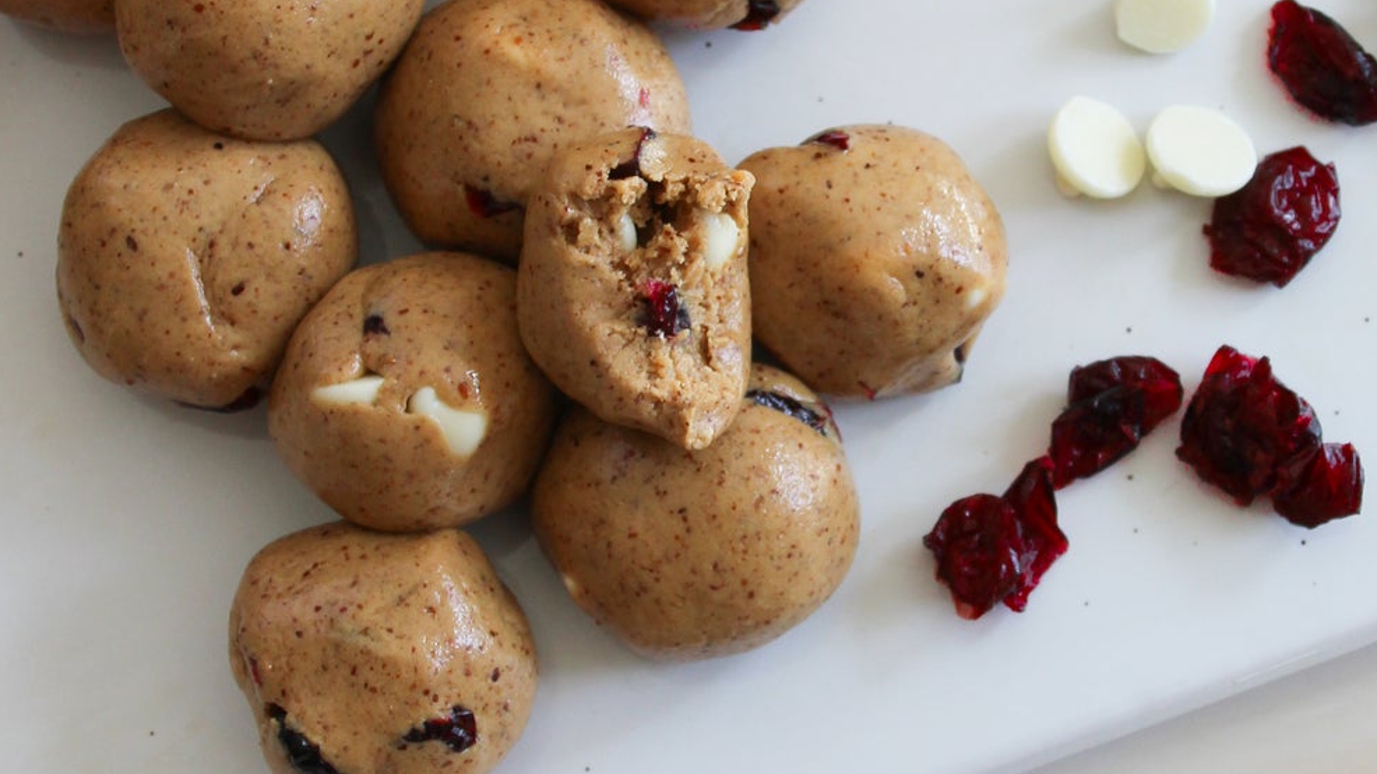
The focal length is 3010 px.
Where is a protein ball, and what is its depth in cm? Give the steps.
Pixel: (643, 284)
Endpoints: (617, 139), (675, 444)
Apparent size = √((675 - 617)² + (444 - 139)²) = 310 px
Real size ≈ 3.1 cm
Depth = focal length × real size / apparent size = 3010 × 3.1 / 310 = 30.1 cm
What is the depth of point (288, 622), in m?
0.312
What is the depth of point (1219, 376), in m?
0.333
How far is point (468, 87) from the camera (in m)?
0.315
